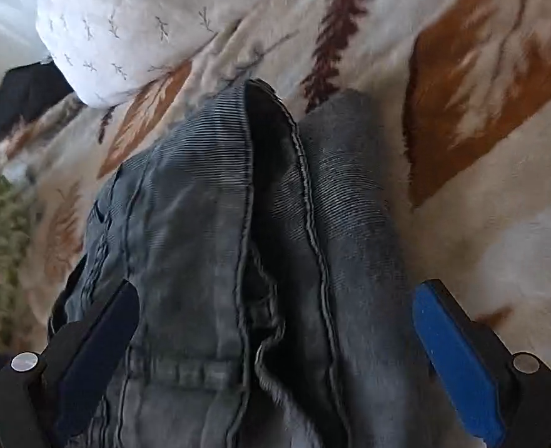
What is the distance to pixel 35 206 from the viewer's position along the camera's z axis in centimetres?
53.7

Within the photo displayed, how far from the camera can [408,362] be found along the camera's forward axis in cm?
12.8

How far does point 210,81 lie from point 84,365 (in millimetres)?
295

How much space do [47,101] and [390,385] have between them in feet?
2.075

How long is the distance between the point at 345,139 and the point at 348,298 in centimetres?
7.3

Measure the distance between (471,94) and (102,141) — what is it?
1.438ft

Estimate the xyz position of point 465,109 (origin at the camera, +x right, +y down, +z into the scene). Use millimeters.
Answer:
(92, -53, 163)

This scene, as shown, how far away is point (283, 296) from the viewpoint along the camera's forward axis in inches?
6.31

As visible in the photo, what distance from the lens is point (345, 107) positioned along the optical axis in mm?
183

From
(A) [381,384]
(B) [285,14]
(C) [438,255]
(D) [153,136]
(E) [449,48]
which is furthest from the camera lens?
(D) [153,136]

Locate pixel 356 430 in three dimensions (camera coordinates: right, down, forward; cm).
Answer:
(3.0, 7.8, 12.7)

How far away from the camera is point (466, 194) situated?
0.153 meters

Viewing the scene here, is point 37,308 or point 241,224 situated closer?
point 241,224

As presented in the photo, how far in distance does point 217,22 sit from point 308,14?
112mm

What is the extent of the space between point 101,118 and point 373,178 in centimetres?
45.1

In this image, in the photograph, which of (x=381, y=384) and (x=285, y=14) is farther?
(x=285, y=14)

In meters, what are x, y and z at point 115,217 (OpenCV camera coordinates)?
(-0.089, -0.002, 0.201)

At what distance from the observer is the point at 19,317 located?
1.416 feet

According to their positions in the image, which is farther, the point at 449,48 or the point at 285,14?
the point at 285,14

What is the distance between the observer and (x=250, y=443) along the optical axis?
13.7 centimetres

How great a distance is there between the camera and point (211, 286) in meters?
0.166

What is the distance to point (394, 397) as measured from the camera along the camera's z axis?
4.94 inches

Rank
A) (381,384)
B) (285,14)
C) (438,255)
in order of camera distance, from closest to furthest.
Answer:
(381,384)
(438,255)
(285,14)
